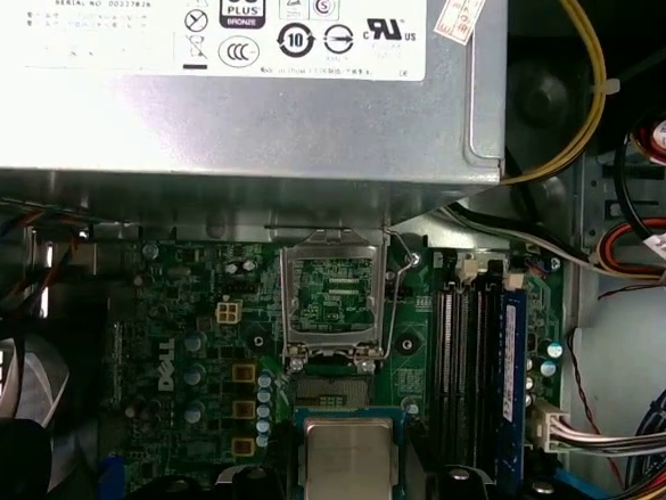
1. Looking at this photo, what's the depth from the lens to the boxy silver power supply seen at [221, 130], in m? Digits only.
0.086
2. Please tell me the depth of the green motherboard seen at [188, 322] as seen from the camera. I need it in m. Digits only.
0.226
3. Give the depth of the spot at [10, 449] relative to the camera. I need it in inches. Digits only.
4.9
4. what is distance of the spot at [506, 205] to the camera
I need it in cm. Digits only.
24.3
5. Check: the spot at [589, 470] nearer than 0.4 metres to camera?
Yes
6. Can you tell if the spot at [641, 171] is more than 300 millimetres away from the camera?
No
